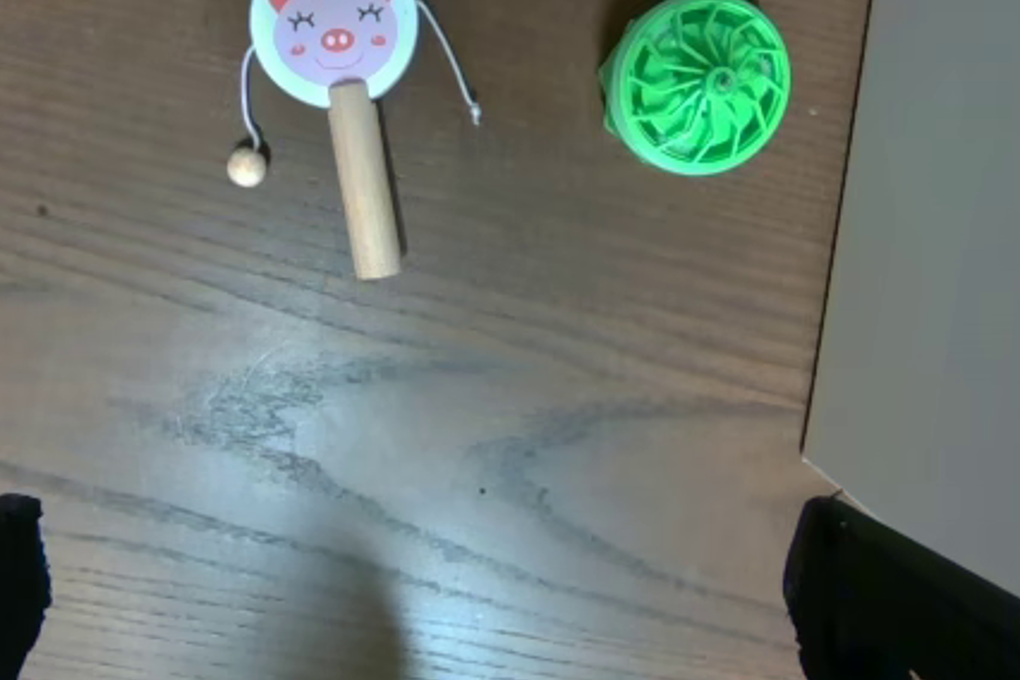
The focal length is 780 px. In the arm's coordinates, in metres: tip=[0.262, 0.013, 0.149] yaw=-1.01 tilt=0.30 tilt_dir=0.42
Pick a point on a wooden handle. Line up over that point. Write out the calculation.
Wooden handle: pixel (355, 111)
Spot straight below the gripper: (381, 289)
Error right in the image: about -0.008 m
Error up in the image: about 0.056 m
Image right, in the arm's axes = (cos(yaw), sin(yaw)) = (cos(-1.01), sin(-1.01)) = (0.532, -0.847)
Image up, in the arm's axes = (-sin(yaw), cos(yaw)) = (0.847, 0.532)
Move = error right * image right + error up * image up = -0.008 * (0.532, -0.847) + 0.056 * (0.847, 0.532) = (0.043, 0.037) m
Goal = tip + move = (0.262, 0.013) + (0.043, 0.037) = (0.305, 0.050) m
Length of the move = sqrt(0.043^2 + 0.037^2) = 0.057 m
Lined up already (within 0.02 m)? 0.057 >= 0.02, so no
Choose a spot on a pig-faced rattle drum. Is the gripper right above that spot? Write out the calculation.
Pig-faced rattle drum: pixel (334, 3)
Spot straight below the gripper: (381, 289)
Error right in the image: about -0.015 m
Error up in the image: about 0.087 m
Image right, in the arm's axes = (cos(yaw), sin(yaw)) = (cos(-1.01), sin(-1.01)) = (0.532, -0.847)
Image up, in the arm's axes = (-sin(yaw), cos(yaw)) = (0.847, 0.532)
Move = error right * image right + error up * image up = -0.015 * (0.532, -0.847) + 0.087 * (0.847, 0.532) = (0.066, 0.059) m
Goal = tip + move = (0.262, 0.013) + (0.066, 0.059) = (0.328, 0.072) m
Length of the move = sqrt(0.066^2 + 0.059^2) = 0.089 m
Lined up (within 0.02 m)? 0.089 >= 0.02, so no
